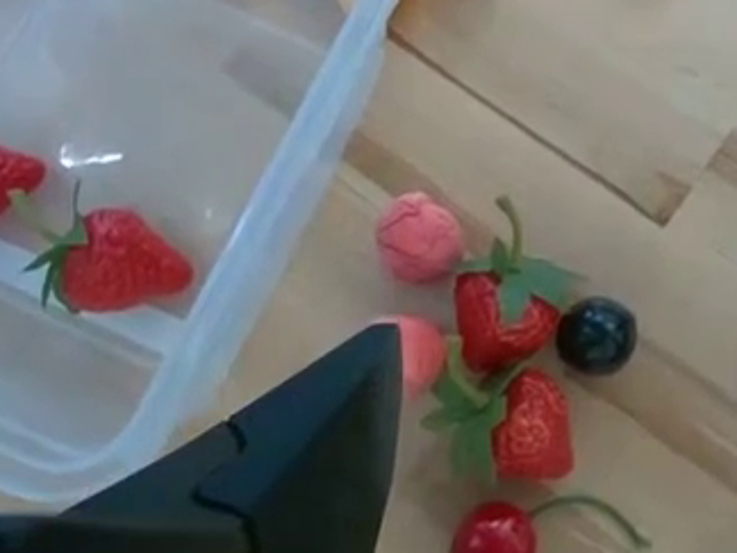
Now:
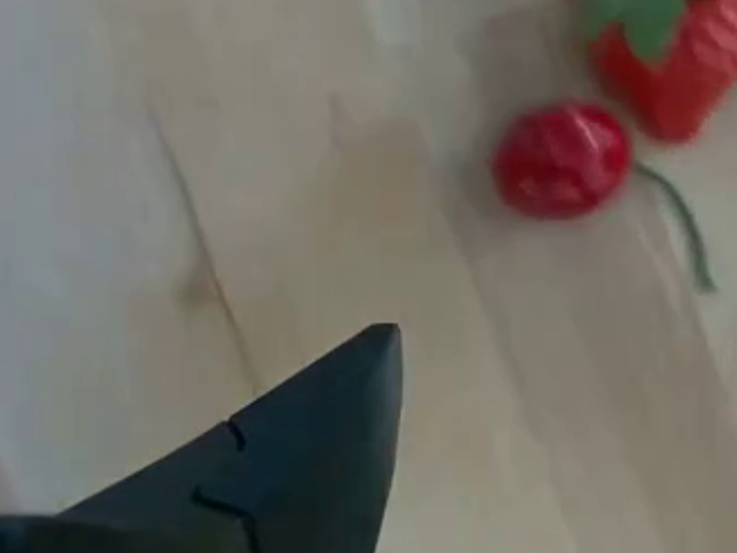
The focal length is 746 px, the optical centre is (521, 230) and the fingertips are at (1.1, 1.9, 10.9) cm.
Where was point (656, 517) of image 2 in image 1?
out of view
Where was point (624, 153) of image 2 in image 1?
[523, 521]
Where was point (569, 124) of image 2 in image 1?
[481, 529]
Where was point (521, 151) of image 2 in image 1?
out of view
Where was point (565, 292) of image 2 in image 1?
out of view
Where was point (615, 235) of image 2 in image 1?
[562, 550]
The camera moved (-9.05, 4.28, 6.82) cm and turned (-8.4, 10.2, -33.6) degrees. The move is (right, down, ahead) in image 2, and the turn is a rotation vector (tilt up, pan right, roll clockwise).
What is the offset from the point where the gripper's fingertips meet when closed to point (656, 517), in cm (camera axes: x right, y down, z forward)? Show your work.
In image 1: out of view, so can't triangulate
Depth by eye ~ 15.9 cm
Right of the camera = (x - centre x) * depth / focal length = (656 - 521) * 15.9 / 746 = 2.9 cm
Down from the camera = (y - centre y) * depth / focal length = (517 - 230) * 15.9 / 746 = 6.1 cm
Offset = (right, down, depth) - fingertips = (2.9, 6.1, 15.9) - (1.1, 1.9, 10.9) = (1.8, 4.2, 5.0) cm
Would closing now pinch that exact spot? no
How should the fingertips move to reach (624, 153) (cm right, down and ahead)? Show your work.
In image 1: (523, 521)
Lens distortion: small
Without the rotation = (523, 521) rotated by (8.4, -10.2, 33.6) degrees = (268, 330)
Disparity in x = 268 - 624 = -356 px
Pixels from centre = 268 - 521 = -253 px
Depth = (focal length * move right - pixels from centre * move ahead) / disparity = (746 * (-9.05) - (-253) * 6.82) / (-356) = (-6751.3 - (-1725.46)) / (-356) = -5025.84 / (-356) = 14.1 cm
Right of the camera = (x - centre x) * depth / focal length = (624 - 521) * 14.1 / 746 = 1.9 cm
Down from the camera = (y - centre y) * depth / focal length = (153 - 230) * 14.1 / 746 = -1.5 cm
Offset = (right, down, depth) - fingertips = (1.9, -1.5, 14.1) - (1.1, 1.9, 10.9) = (0.8, -3.4, 3.2) cm
Would closing now pinch that exact spot? no
